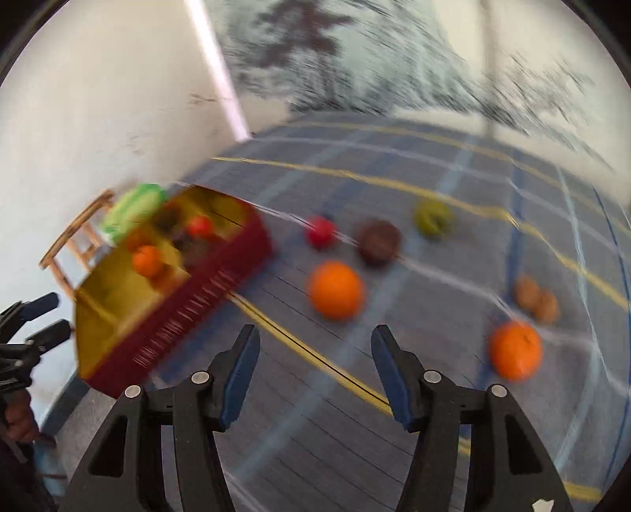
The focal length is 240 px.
what is distance of the red tomato at <320, 232> to the camera
(in m)
0.216 m.
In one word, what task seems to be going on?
Sorting
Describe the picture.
A black two-fingered gripper hovers over a grey checked cloth with scattered fruit-like items, beside a red box with a yellow inside that holds more of them.
How far back from the lens is the green tomato at <432, 219> (m)?
0.193 m.
What distance is there between the green tomato at <432, 219> and the brown fruit at <379, 241> (m)?
0.057 m.
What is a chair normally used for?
Sitting on
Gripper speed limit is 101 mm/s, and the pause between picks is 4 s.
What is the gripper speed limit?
The gripper speed limit is 101 mm/s.
